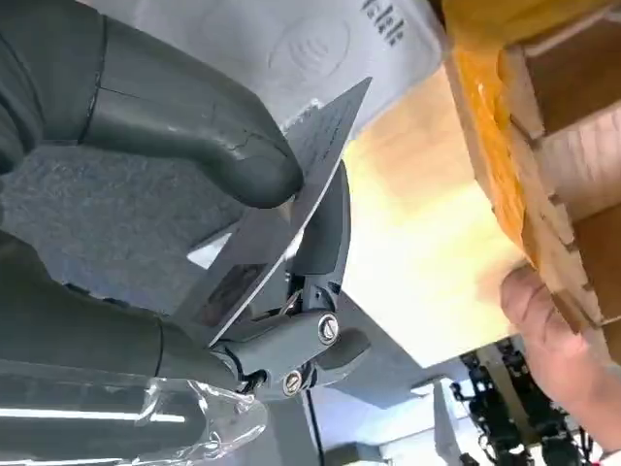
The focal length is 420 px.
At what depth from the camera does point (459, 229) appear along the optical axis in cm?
34.0

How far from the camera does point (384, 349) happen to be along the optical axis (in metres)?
2.647

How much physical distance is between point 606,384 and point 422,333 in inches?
13.07

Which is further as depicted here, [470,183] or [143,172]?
[143,172]

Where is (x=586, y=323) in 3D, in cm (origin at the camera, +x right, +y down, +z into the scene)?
(13.3, 4.4, 20.7)

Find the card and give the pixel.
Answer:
(282, 209)

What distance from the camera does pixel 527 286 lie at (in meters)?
0.398

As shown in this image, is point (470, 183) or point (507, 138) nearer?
point (507, 138)

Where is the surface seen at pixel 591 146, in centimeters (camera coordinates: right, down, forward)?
(13.1, -4.1, 20.2)

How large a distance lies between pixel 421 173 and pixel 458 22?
0.412 feet

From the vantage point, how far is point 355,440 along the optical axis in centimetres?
477.2

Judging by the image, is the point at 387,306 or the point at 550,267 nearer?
the point at 550,267

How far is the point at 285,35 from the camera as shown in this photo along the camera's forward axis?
0.158 metres

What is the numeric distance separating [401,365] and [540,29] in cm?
305.9

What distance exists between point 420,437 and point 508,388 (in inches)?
144.84

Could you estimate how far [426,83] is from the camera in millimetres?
223

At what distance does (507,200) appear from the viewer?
0.222m

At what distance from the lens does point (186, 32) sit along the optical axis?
6.21 inches
